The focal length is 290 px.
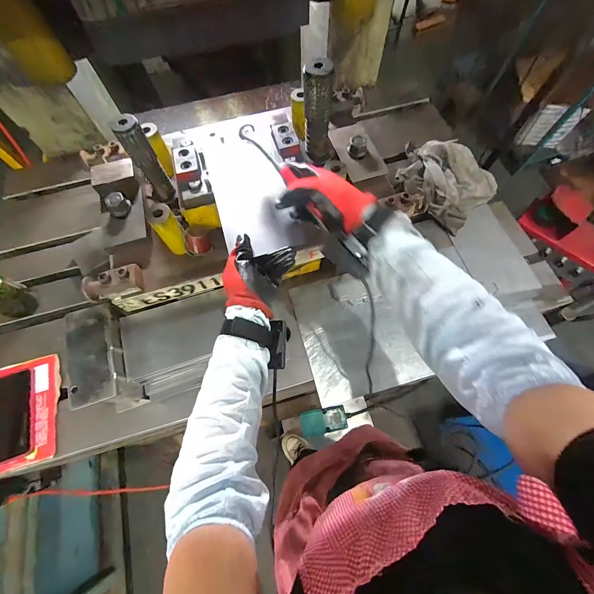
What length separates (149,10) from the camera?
27.4 cm

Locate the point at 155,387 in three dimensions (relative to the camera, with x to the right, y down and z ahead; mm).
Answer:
(-276, 176, 560)

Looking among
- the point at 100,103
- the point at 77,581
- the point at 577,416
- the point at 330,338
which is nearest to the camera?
the point at 577,416

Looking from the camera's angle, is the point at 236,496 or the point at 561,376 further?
the point at 236,496

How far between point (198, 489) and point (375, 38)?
1087 mm

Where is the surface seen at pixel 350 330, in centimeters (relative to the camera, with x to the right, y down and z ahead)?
(11.5, 7.1, 61.7)

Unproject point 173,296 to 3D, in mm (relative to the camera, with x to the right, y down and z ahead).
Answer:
(-235, 0, 546)

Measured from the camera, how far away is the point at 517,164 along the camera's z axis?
214.7 centimetres

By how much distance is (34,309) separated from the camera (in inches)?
25.92

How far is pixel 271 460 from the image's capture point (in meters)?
1.212

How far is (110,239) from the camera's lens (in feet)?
1.737

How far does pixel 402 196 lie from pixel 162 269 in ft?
1.502

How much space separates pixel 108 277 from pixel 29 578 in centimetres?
98.9

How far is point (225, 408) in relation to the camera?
31.9 cm

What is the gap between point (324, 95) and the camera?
1.496 feet

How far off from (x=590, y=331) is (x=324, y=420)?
122.3 cm

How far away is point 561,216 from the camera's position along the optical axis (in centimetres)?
95.8

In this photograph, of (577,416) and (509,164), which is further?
(509,164)

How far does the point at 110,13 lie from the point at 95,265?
0.510 metres

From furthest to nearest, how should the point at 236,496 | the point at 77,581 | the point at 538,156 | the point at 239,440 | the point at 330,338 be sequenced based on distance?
the point at 538,156 → the point at 77,581 → the point at 330,338 → the point at 239,440 → the point at 236,496

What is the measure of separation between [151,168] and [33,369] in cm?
47.9

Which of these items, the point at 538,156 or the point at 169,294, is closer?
the point at 169,294

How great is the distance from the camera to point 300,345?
1.976 feet
